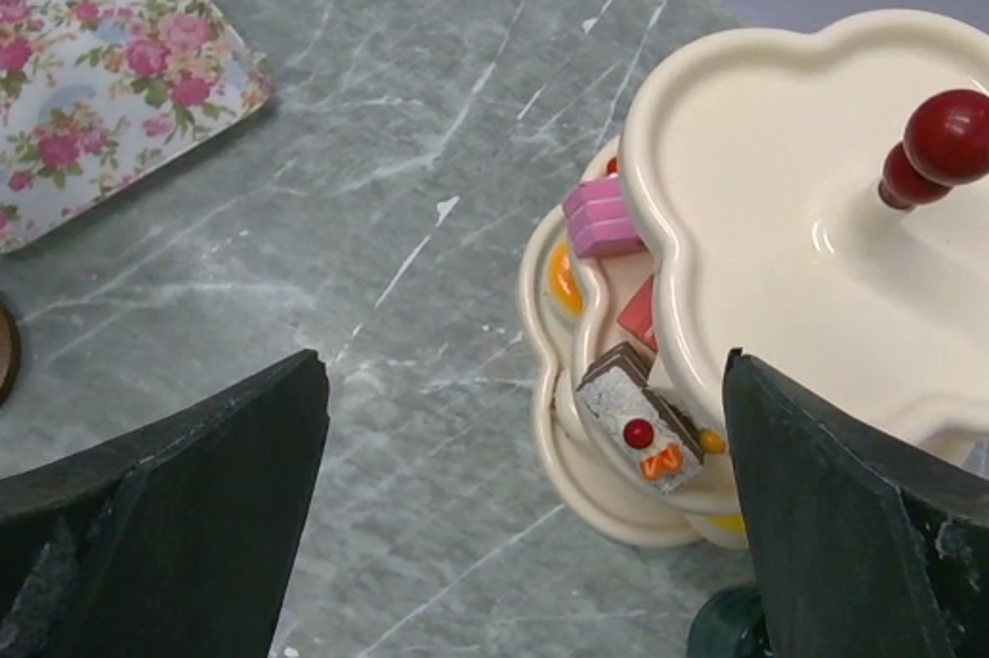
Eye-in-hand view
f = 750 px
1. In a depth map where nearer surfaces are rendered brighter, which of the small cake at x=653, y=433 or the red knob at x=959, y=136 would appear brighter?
the red knob
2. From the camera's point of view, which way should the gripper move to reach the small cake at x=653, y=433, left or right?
right
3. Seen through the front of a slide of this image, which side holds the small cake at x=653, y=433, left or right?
right
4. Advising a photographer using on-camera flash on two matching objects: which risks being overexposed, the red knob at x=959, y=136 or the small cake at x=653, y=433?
the red knob
